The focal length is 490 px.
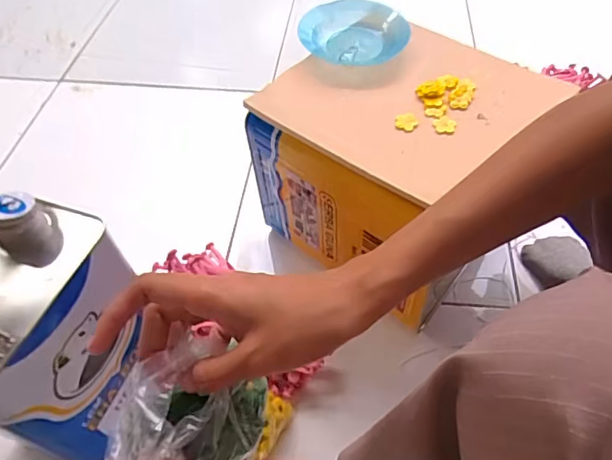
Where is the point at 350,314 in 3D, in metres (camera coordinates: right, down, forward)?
(0.024, 0.041, 0.255)

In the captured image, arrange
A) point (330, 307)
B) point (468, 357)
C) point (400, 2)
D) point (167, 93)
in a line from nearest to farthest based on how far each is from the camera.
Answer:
point (468, 357)
point (330, 307)
point (167, 93)
point (400, 2)

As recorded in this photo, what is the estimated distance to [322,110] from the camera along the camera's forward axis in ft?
1.635

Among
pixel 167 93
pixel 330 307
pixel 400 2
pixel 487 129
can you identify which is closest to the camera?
pixel 330 307

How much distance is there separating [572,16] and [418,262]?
1068 millimetres

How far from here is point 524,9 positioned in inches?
40.55

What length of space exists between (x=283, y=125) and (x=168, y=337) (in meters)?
0.269

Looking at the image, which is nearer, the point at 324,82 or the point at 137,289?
the point at 137,289

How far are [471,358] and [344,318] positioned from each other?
0.066 m

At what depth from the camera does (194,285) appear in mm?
262

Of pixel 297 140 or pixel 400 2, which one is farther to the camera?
pixel 400 2

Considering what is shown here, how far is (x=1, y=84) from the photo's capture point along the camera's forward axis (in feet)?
3.068

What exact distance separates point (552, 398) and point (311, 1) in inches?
44.40

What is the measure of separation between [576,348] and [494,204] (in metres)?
0.101

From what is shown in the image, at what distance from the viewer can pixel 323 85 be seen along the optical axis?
517mm

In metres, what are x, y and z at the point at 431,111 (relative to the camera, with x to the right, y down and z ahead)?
(0.132, -0.125, 0.492)

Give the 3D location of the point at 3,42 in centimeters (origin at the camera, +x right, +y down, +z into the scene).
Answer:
(-58.9, -37.2, 98.1)

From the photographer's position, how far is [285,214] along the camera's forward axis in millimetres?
629

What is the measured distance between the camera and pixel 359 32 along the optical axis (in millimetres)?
564

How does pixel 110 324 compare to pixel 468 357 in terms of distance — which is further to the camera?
pixel 110 324

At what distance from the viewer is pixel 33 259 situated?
43.7cm

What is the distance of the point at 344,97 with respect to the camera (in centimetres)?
51.1

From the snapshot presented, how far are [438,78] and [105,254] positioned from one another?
37.7 cm
